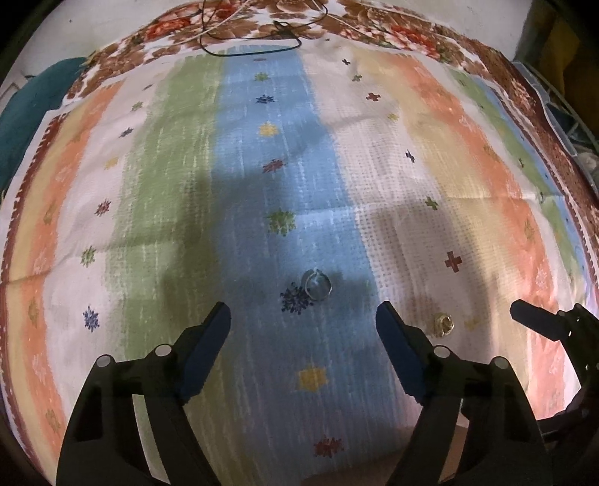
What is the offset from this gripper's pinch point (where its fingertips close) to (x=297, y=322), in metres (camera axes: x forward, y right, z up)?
(0.022, -0.004, -0.018)

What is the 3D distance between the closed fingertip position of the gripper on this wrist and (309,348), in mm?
39

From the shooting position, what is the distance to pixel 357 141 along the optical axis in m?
0.21

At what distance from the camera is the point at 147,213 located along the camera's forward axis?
0.563 feet

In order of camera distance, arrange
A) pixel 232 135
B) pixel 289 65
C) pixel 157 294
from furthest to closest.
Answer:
pixel 289 65 → pixel 232 135 → pixel 157 294

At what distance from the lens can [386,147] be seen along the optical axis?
213 mm

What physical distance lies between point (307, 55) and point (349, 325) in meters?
0.40

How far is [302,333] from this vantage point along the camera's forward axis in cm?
15.0

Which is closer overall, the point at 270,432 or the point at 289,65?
the point at 270,432

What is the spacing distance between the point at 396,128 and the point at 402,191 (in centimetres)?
9.4

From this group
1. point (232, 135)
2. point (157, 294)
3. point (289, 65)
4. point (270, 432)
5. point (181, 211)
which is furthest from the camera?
point (289, 65)

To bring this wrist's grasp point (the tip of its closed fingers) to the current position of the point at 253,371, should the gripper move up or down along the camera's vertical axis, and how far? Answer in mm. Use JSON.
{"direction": "down", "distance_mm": 50}

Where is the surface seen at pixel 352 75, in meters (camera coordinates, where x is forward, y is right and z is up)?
(0.271, 0.073, 0.258)

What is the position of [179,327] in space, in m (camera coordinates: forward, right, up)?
(0.143, -0.090, -0.059)

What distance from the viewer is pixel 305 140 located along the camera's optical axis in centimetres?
21.0

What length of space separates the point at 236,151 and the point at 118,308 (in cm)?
17.8

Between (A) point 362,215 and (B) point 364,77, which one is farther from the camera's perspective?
(B) point 364,77

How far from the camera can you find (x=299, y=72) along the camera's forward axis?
10.37 inches

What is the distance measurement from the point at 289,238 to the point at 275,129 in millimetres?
124

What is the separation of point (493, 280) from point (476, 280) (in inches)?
1.12

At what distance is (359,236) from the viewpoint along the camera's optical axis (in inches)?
6.98

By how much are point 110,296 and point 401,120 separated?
0.36 metres

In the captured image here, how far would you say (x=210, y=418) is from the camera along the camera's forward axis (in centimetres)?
11.9

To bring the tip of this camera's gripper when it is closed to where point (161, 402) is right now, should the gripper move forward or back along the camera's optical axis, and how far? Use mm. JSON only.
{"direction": "back", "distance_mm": 85}

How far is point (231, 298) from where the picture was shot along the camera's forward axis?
0.509ft

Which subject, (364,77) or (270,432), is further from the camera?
(364,77)

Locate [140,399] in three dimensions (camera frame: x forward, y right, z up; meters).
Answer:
(0.114, -0.125, -0.117)
